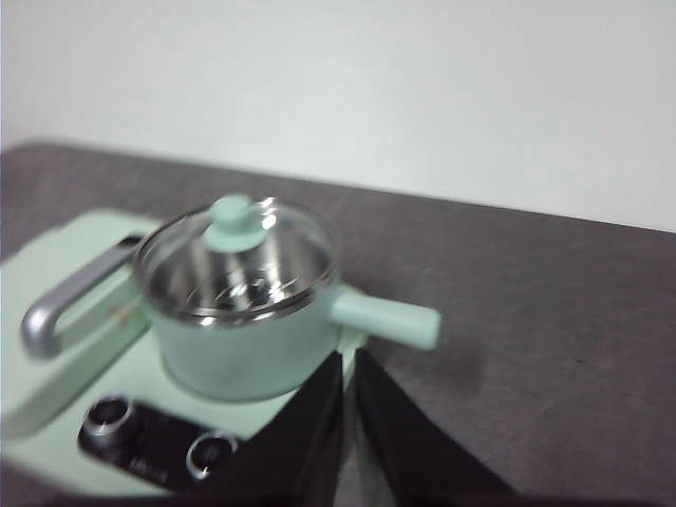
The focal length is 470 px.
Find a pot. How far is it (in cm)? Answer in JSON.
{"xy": [261, 317], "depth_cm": 32.0}
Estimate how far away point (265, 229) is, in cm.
36.6
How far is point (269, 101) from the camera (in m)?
0.77
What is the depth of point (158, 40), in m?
0.77
